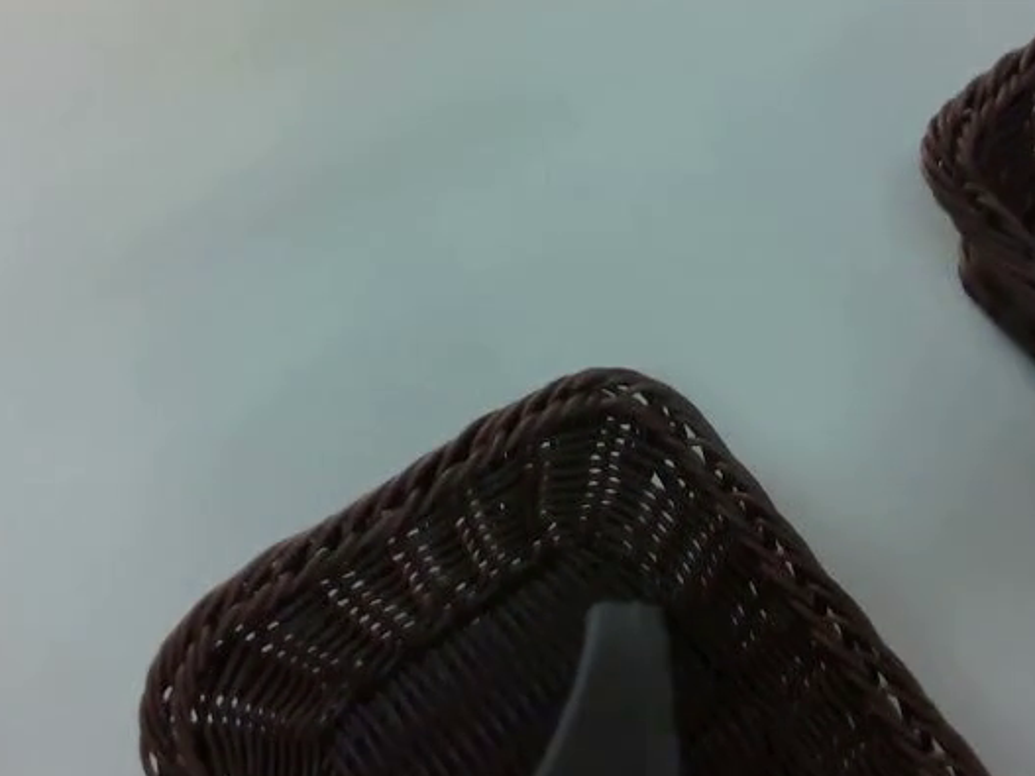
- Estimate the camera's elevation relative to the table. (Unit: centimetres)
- The camera is at 40.9 cm.
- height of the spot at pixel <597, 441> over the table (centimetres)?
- Its height is 4.9 cm.
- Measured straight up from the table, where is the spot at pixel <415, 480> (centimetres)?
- Its height is 6.1 cm.
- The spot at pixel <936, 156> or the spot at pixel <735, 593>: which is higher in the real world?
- It's the spot at pixel <936, 156>.
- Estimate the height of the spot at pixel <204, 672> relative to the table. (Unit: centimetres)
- It's 5.5 cm up.
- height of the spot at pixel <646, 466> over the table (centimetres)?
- Its height is 4.6 cm.
